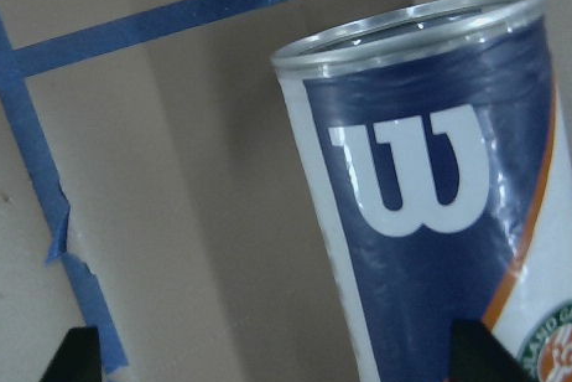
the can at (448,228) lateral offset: right 1.7 in
